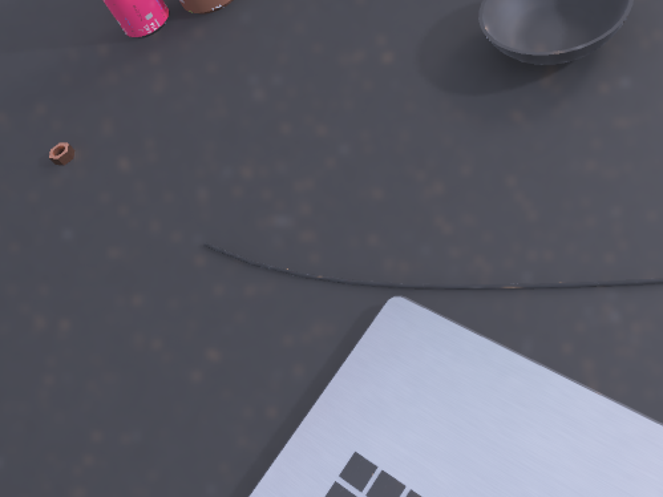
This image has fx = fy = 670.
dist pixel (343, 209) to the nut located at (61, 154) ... 0.296 m.
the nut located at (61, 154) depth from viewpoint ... 0.628 m.
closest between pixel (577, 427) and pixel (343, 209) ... Pixel (577, 427).
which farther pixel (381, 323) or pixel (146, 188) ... Pixel (146, 188).
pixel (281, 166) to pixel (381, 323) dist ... 0.182 m.
